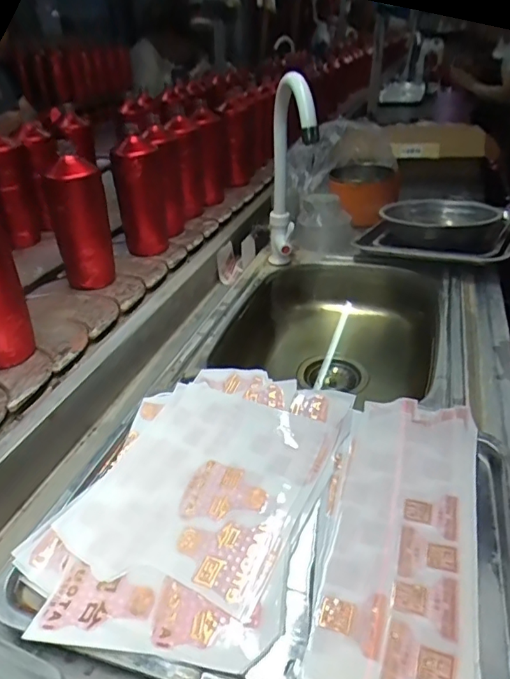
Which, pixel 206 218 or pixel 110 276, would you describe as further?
pixel 206 218

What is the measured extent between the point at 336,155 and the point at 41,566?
0.91m

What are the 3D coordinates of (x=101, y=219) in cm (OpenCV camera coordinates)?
(-23.5, -18.3, 77.7)

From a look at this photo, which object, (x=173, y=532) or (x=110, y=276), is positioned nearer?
(x=173, y=532)

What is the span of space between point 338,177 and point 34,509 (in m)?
0.80

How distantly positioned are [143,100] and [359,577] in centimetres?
118.6

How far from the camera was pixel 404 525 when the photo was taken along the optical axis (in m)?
0.42

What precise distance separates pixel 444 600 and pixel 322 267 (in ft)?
2.06

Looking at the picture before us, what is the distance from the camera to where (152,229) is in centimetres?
89.6

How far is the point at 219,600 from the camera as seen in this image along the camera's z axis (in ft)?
1.24

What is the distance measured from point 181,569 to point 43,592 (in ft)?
0.35

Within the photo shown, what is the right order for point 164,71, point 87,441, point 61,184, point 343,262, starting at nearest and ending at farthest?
1. point 87,441
2. point 61,184
3. point 343,262
4. point 164,71

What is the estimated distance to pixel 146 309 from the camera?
0.70 m

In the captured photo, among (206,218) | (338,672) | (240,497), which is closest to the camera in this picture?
(338,672)

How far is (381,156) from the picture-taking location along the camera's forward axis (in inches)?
40.75

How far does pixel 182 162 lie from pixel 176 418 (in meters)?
0.63

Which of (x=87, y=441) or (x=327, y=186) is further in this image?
(x=327, y=186)

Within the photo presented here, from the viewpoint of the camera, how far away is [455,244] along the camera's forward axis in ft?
2.66

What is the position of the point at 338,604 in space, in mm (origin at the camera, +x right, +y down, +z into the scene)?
(61, 192, 369)

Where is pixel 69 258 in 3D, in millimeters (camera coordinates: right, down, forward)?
(-281, -123, 769)

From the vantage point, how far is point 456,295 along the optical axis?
748 millimetres

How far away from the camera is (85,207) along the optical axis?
745 mm

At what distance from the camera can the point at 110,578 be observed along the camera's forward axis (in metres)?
0.40
